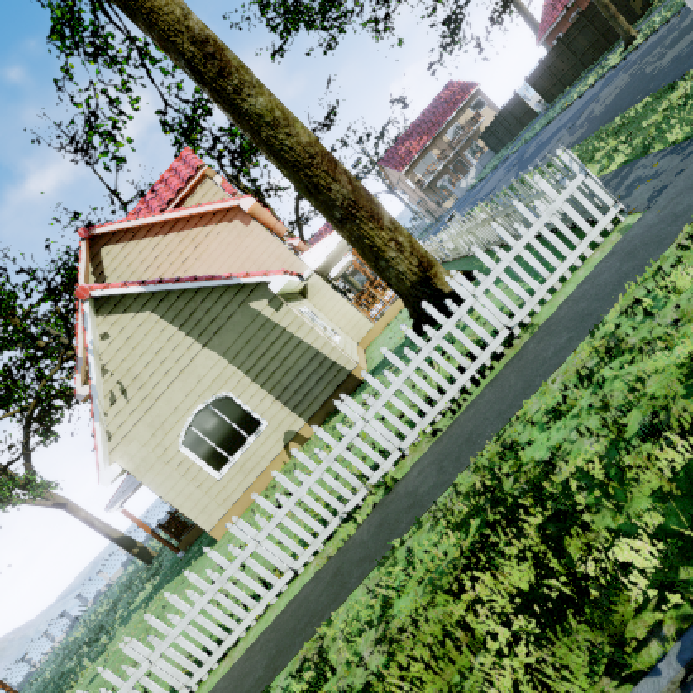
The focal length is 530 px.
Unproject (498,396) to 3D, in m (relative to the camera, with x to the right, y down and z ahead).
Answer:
(1.61, 0.52, 5.41)

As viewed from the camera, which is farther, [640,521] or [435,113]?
[435,113]

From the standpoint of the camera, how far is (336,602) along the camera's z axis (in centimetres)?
508

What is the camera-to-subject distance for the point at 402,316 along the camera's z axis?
16823mm

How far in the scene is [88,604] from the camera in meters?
56.2

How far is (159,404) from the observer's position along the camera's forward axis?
14.1 metres

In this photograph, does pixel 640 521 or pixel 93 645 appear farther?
pixel 93 645

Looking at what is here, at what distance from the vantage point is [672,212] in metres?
5.05

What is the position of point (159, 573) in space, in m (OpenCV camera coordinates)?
(-7.67, 9.49, 23.12)

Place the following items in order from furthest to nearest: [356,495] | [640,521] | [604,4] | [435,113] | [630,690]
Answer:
[435,113] → [604,4] → [356,495] → [640,521] → [630,690]

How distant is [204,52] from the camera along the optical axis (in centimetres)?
982

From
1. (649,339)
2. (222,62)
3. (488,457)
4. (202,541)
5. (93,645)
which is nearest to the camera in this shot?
(649,339)

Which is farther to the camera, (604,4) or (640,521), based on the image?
(604,4)

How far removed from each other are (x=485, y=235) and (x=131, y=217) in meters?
12.2

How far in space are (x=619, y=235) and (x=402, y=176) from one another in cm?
5958

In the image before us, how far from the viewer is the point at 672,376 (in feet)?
10.6

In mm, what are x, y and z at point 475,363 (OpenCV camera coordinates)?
(1600, 202, 6336)

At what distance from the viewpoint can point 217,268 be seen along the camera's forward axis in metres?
18.7

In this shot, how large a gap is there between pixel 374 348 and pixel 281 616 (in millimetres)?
11171

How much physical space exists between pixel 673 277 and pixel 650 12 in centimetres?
2595

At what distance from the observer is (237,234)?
60.9 feet

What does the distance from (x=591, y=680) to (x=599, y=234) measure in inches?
219

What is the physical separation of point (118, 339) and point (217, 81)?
276 inches
